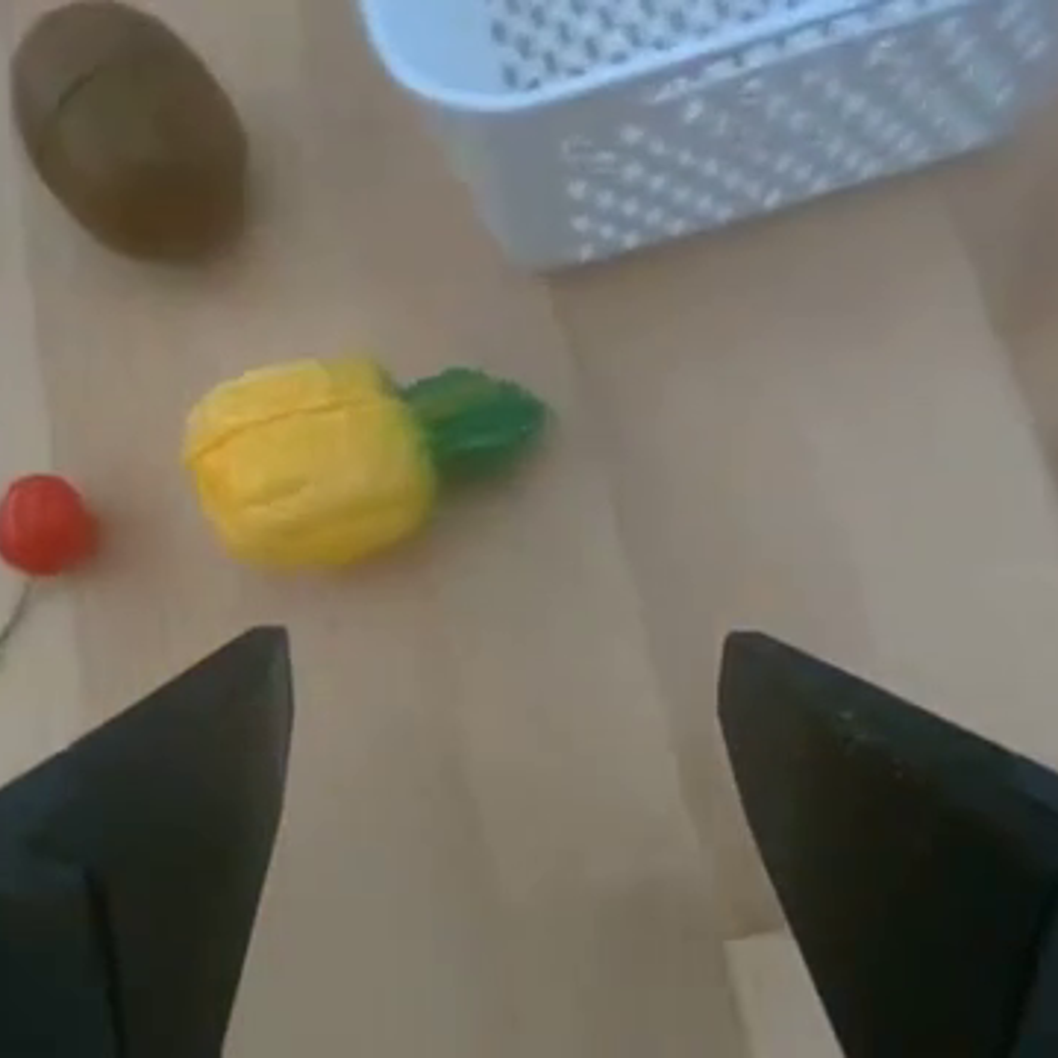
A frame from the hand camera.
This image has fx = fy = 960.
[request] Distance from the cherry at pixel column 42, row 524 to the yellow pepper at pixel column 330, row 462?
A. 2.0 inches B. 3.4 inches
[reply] B
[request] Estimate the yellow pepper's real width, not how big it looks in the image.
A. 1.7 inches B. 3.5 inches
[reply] A
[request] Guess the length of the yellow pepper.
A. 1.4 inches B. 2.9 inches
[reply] B
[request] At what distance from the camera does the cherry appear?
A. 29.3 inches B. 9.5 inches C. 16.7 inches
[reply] B
